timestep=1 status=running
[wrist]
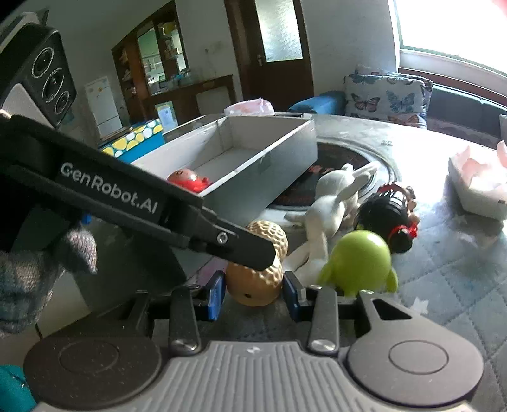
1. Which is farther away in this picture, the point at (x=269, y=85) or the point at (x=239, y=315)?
The point at (x=269, y=85).
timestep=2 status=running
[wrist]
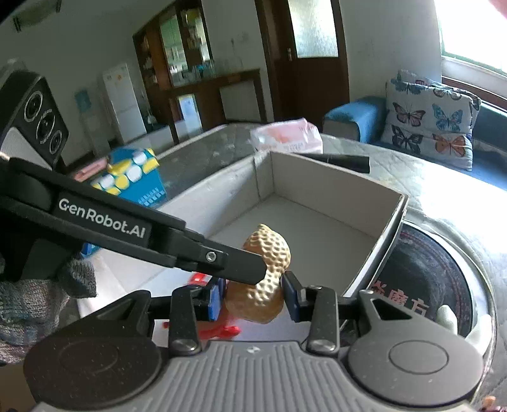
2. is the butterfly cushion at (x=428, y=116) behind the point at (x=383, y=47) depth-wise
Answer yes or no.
No.
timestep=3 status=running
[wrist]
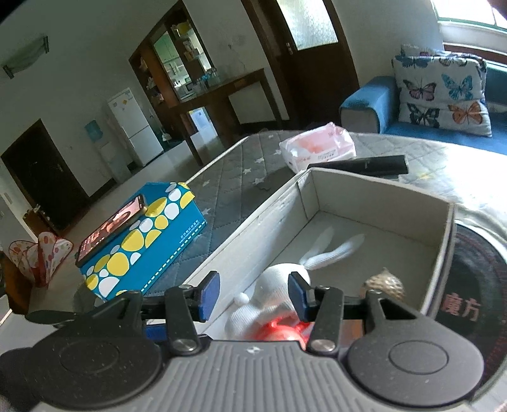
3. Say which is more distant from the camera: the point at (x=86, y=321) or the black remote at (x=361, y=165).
The black remote at (x=361, y=165).
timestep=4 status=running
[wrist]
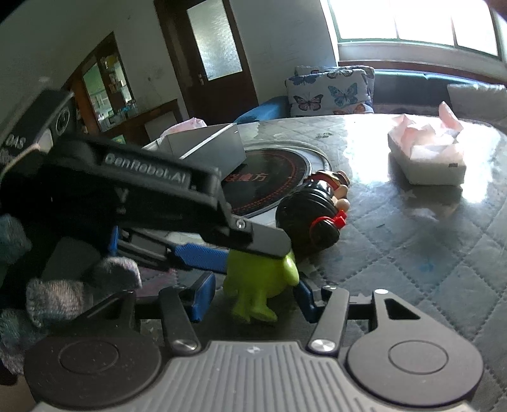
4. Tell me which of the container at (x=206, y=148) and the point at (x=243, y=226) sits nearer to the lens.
The point at (x=243, y=226).
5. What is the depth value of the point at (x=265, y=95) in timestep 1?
About 241.0 cm.
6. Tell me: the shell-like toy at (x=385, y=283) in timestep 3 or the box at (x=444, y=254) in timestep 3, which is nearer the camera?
The box.
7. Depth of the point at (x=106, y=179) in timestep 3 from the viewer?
About 379.6 cm.
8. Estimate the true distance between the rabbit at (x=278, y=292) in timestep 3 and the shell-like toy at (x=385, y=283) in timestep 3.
About 9.5 cm.
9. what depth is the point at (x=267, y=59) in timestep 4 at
About 172.0 cm.
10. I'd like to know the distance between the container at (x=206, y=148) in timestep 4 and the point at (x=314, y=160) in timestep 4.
About 16.8 cm.
